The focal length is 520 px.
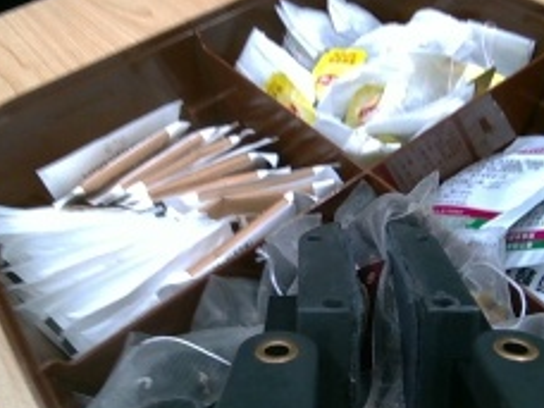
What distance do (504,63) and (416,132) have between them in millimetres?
76

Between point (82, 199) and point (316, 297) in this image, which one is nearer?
point (316, 297)

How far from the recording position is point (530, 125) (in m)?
0.253

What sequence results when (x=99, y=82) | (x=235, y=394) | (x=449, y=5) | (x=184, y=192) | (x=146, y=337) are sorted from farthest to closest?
1. (x=449, y=5)
2. (x=99, y=82)
3. (x=184, y=192)
4. (x=146, y=337)
5. (x=235, y=394)

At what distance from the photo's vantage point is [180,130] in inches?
9.49

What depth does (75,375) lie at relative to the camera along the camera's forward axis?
15.4cm

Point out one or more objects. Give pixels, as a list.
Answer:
- clear tea bag (375,289)
- clear tea bags (208,361)

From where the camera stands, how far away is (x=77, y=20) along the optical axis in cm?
40.5

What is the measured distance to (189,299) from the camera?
0.548ft

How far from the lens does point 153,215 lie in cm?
18.9

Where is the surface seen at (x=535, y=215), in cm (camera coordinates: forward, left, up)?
(17.4, -9.2, -0.4)

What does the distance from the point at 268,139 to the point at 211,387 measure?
12.3cm

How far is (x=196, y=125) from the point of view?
274 millimetres

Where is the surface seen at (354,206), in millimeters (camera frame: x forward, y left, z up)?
(185, -30, -1)

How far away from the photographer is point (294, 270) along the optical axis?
0.542 feet

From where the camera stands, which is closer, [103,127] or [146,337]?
[146,337]

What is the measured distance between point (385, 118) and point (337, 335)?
0.155 metres

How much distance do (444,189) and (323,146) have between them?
0.194 ft
